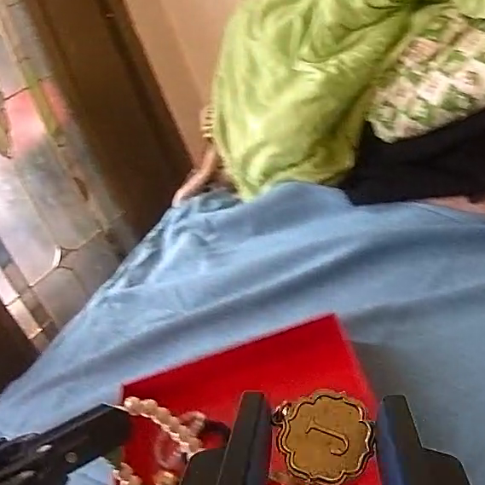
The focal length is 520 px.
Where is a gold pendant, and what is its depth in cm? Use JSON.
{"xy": [325, 432], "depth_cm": 11.7}
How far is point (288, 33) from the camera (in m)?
0.70
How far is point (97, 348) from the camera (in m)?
0.63
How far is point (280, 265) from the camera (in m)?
0.64
